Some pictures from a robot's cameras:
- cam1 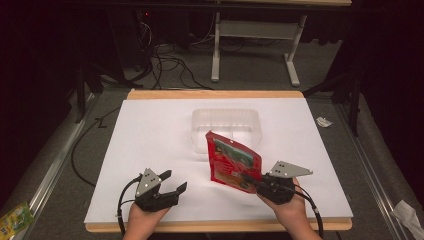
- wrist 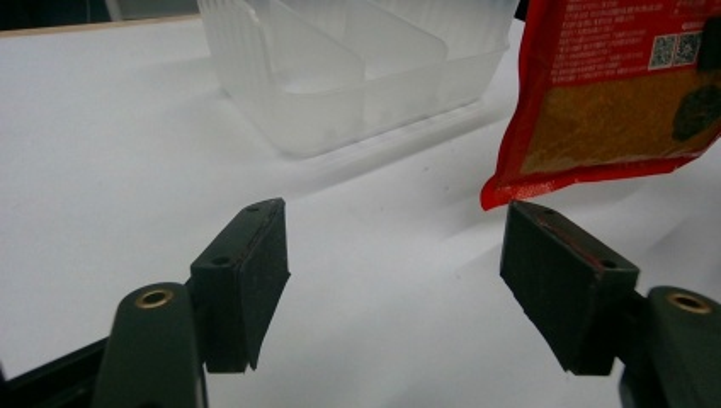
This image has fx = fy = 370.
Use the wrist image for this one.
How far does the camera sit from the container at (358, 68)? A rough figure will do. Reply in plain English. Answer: Roughly 0.24 m.
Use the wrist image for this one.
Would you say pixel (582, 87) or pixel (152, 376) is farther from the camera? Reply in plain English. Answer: Pixel (582, 87) is further away.
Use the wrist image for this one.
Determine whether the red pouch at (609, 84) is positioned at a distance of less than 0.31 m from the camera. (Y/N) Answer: Y
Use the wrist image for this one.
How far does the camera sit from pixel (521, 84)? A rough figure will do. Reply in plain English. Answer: Close to 0.17 m.
